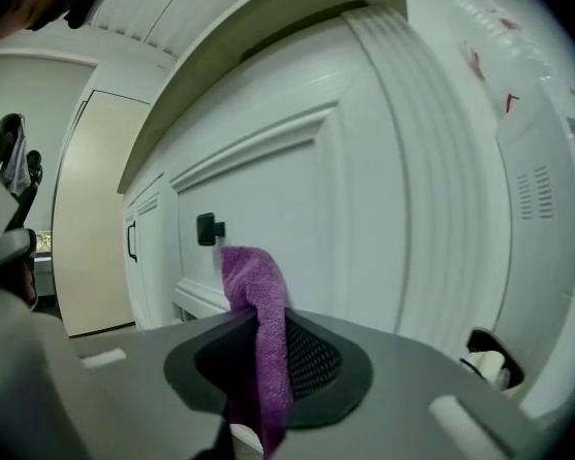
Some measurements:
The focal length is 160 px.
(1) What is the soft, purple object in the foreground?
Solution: It is a piece of fabric that looks like a towel or cleaning cloth.
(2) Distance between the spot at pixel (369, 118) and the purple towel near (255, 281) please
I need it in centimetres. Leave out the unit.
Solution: 13.0
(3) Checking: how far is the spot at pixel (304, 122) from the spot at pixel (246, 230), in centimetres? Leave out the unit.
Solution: 9.6
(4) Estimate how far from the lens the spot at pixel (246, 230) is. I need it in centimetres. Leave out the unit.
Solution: 13.1
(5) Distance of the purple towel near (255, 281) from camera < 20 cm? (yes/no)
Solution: yes
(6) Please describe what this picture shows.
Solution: The picture shows a wide-angle, tilted view of a purple cloth held at a gripper in front of white panelled cabinetry with dark handles, with a pale door farther back on the left.
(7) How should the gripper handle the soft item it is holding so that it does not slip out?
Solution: It should keep a firm, steady grip on the fabric and move it slowly so that it does not slip or snag.
